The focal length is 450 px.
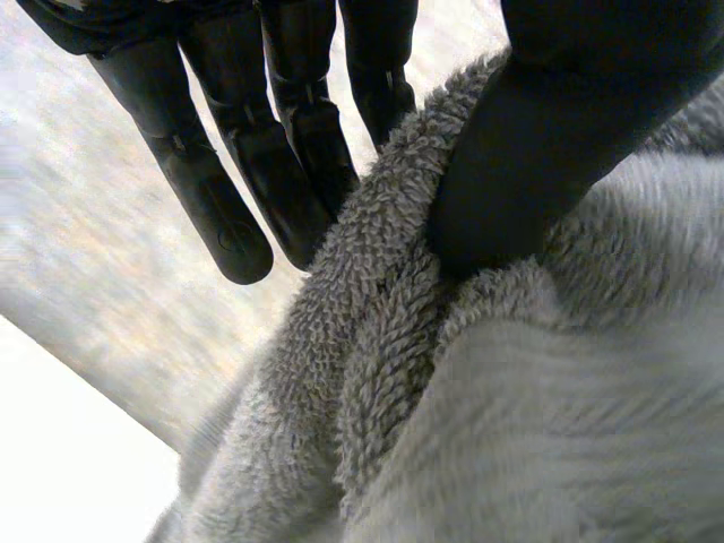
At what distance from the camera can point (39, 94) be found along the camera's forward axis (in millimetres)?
386

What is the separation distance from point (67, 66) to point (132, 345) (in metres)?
0.259

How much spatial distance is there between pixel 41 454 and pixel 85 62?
13.23 inches

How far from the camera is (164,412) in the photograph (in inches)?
17.29

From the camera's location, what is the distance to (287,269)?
45.7 centimetres

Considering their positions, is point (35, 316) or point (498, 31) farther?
point (498, 31)

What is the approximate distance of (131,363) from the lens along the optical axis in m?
0.427

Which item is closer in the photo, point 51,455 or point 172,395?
point 51,455

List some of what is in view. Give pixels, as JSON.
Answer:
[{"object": "grey terry towel", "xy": [509, 430]}]

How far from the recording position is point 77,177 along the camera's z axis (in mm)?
400

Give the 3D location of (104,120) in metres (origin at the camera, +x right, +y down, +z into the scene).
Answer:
(-0.236, -0.141, 0.401)

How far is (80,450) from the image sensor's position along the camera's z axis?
1.181ft

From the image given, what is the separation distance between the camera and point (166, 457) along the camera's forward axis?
0.402 m

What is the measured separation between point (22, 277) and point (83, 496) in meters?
0.199

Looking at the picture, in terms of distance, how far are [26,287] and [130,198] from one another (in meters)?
0.121

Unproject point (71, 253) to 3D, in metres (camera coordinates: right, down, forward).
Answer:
(-0.268, -0.020, 0.405)

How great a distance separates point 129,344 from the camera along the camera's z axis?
425 millimetres
